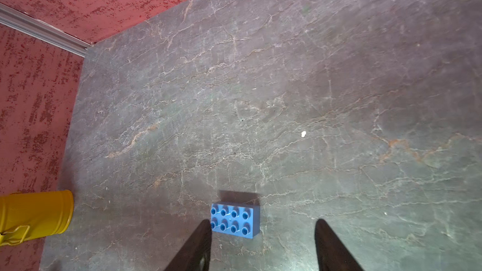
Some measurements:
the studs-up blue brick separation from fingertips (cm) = 15
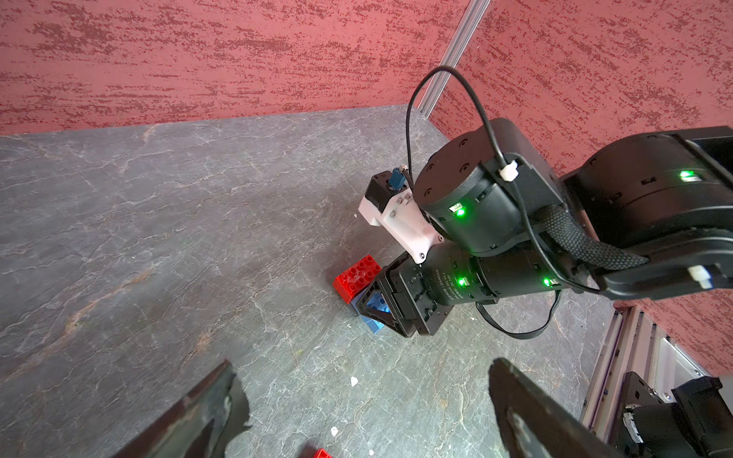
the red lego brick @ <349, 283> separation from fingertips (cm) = 23
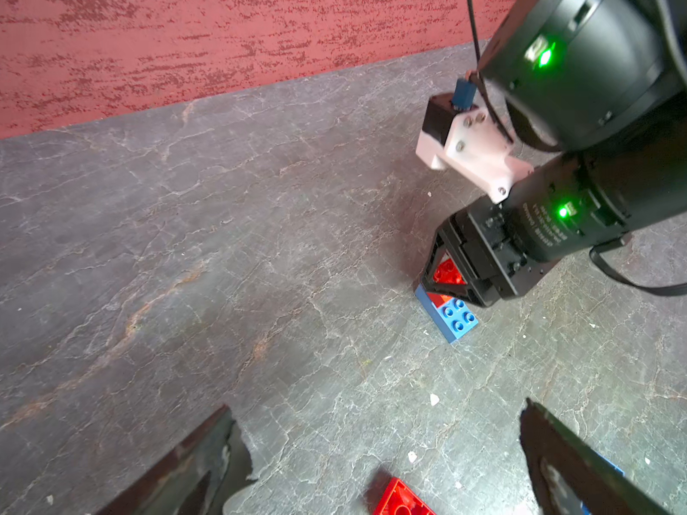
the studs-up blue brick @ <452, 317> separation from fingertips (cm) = 21
